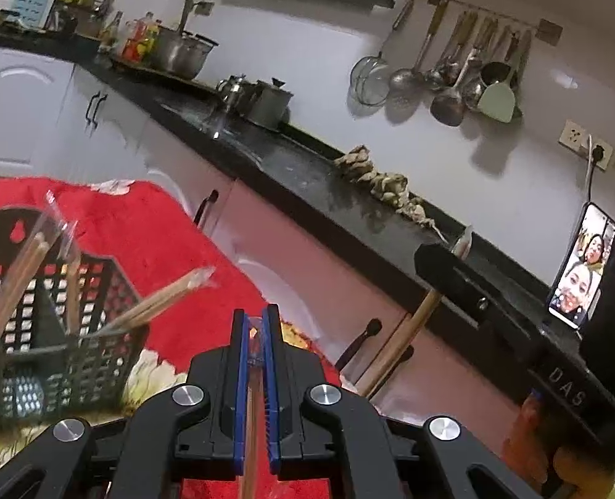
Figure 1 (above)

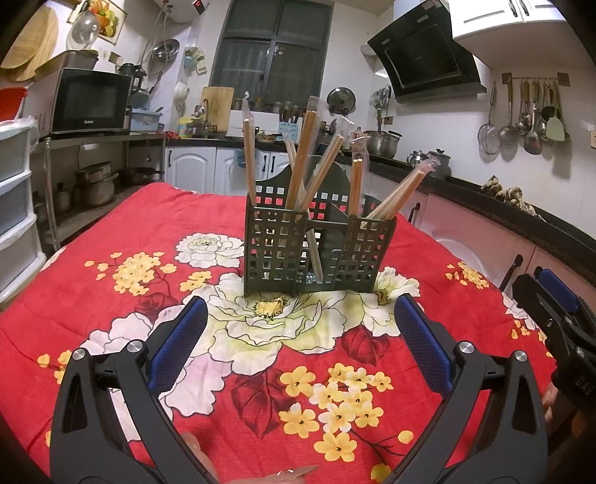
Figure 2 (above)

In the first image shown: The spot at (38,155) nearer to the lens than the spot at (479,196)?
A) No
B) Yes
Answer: A
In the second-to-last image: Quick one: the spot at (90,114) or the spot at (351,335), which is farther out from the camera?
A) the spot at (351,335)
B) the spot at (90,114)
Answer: B
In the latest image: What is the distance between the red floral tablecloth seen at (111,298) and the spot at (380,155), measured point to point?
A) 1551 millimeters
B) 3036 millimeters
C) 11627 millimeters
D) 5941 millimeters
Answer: A
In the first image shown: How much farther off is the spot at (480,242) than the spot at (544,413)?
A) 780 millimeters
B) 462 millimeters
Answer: A
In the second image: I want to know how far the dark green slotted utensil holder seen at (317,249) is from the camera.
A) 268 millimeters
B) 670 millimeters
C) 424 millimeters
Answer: A
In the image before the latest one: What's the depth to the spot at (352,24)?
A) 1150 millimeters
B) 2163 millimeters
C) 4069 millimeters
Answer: A
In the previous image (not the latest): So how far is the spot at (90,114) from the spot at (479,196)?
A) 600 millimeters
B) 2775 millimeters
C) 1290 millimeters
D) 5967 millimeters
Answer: C
